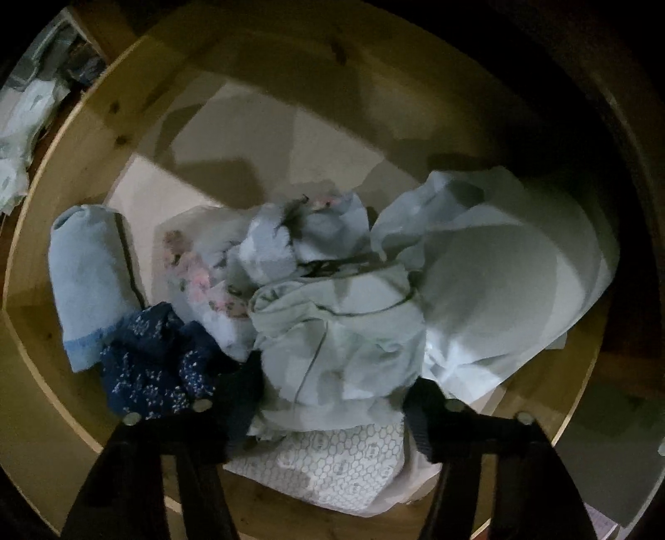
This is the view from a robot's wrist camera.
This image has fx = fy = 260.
Is the spot at pixel x=137, y=207 farther from the camera than the spot at pixel x=268, y=374, or is it the other way around?
Answer:
The spot at pixel x=137, y=207.
Range to the spot at pixel x=215, y=172?
Answer:
0.125 meters.
How far away does the spot at pixel x=151, y=219 sit from the point where this was shot?
Answer:
0.122 meters.
The spot at pixel x=151, y=219 and the spot at pixel x=274, y=169: distance?
Answer:
0.080 meters.
Taking depth into account, what's the distance between the spot at pixel x=137, y=207 and the spot at pixel x=268, y=374?
Answer:
0.128 meters.
I'm wondering how far the spot at pixel x=479, y=133 is from the spot at pixel x=244, y=199.
Answer:
0.162 meters.
How far into the scene is the spot at pixel x=479, y=133, counting from the camera?
Answer:
0.132 meters.
